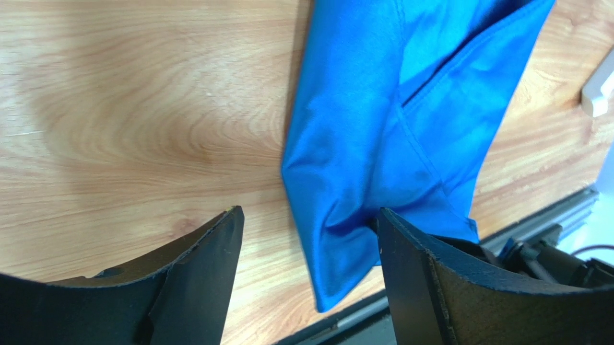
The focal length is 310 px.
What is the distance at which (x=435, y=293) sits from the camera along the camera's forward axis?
0.260ft

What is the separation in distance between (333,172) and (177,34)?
10.8cm

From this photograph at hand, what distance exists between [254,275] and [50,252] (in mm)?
106

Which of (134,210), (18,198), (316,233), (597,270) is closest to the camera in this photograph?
(18,198)

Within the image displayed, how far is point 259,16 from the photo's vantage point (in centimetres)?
14.6

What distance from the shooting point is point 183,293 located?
0.264 ft

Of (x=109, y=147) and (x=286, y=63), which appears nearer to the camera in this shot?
(x=109, y=147)

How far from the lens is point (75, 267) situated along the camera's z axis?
0.455ft

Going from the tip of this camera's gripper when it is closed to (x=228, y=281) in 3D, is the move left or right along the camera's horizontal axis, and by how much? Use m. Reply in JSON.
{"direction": "left", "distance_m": 0.032}

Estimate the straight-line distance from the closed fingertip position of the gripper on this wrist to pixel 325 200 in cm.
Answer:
3.9

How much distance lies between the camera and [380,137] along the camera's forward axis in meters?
0.205

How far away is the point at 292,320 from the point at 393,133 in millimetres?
158

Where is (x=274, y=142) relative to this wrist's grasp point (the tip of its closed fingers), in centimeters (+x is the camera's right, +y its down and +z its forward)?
(-2.0, -3.7, 2.4)

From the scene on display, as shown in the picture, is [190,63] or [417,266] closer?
[417,266]

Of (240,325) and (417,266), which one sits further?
(240,325)

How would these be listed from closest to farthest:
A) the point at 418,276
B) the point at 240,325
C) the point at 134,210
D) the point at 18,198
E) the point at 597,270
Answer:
the point at 418,276, the point at 18,198, the point at 134,210, the point at 240,325, the point at 597,270

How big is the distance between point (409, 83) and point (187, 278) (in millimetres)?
194

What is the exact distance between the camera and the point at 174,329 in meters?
0.076

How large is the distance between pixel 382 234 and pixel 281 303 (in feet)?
0.393

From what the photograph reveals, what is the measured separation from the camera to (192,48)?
135 mm

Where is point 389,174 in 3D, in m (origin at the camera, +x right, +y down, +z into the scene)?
(0.059, -0.001, 0.234)

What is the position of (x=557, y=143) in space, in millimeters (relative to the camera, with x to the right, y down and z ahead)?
(338, -44, 422)

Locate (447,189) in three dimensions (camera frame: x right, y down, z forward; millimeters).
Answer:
(127, 13, 290)

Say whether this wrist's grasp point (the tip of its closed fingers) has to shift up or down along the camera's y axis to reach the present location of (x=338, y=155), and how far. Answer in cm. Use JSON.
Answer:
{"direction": "up", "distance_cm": 3.1}

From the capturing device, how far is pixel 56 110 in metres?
0.116

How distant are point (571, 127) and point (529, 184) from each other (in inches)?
4.16

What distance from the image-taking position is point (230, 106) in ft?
0.502
